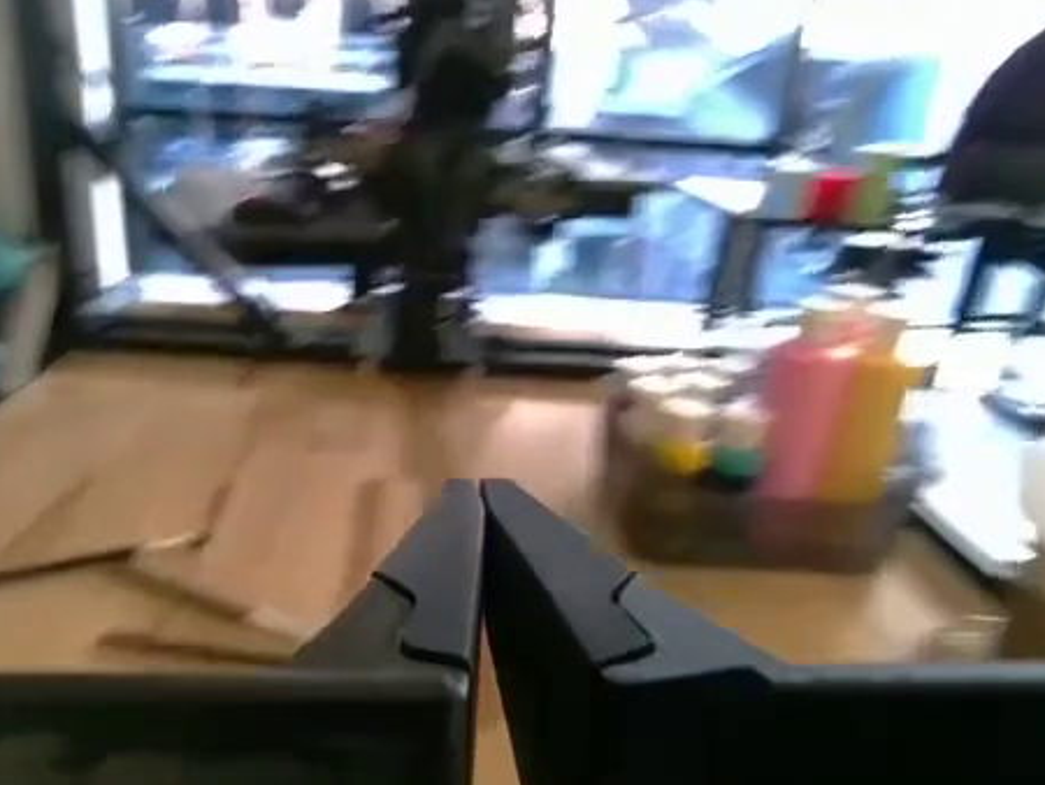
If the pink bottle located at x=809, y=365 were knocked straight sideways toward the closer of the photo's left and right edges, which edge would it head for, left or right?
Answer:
right
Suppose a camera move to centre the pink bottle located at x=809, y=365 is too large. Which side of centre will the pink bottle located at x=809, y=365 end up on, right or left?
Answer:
left
